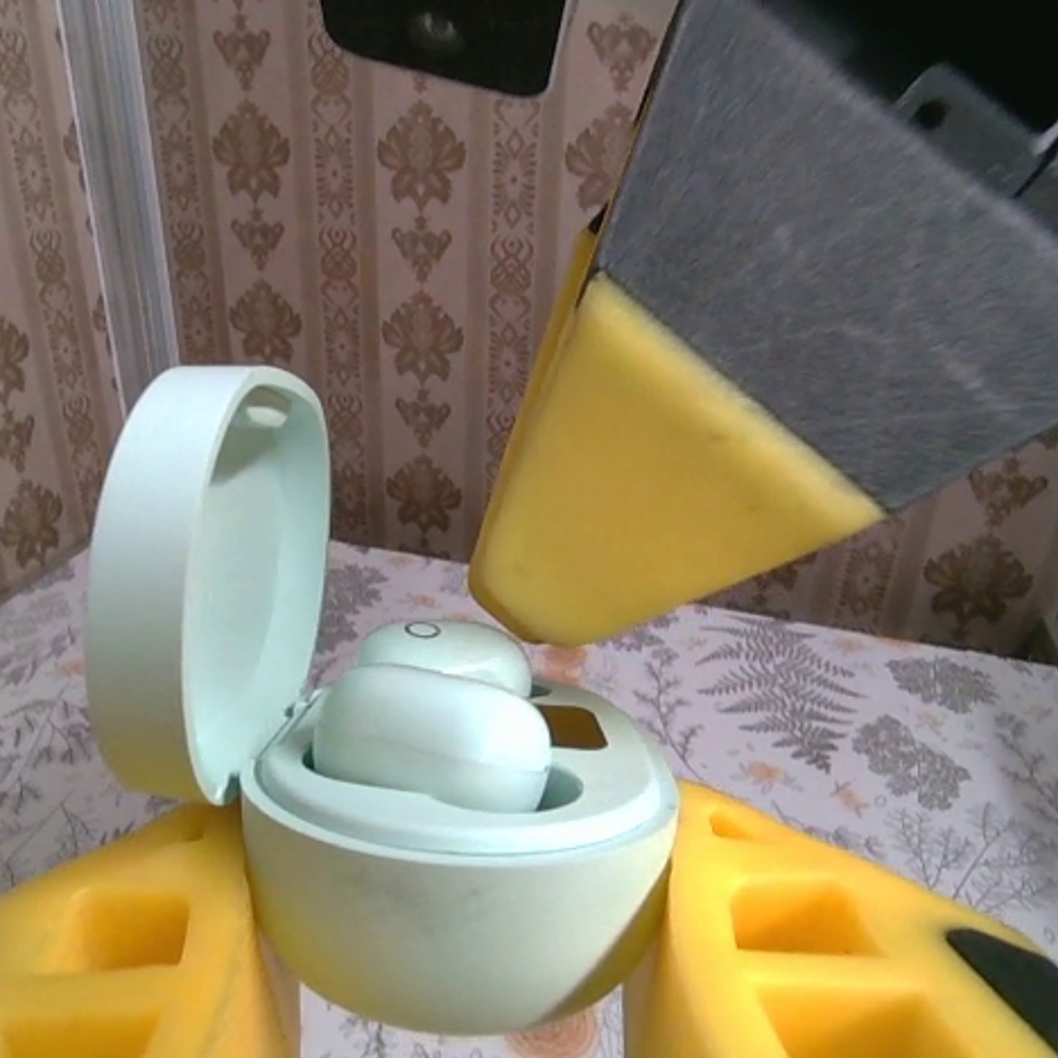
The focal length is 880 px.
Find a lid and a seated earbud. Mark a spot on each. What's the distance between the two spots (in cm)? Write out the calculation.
Lid: pixel (222, 593), depth ≈ 9.4 cm
Seated earbud: pixel (464, 742), depth ≈ 7.0 cm
Gap in the image plane ≈ 2.7 cm
Depth gap = 9.4 - 7.0 = 2.4 cm
Total distance = √(gap in the image plane² + depth gap²) = √(2.7² + 2.4²) = 3.6 cm
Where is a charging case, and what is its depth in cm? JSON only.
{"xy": [423, 912], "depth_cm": 6.3}
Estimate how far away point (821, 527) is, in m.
0.082
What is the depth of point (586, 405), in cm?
8.7
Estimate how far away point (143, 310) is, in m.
0.752
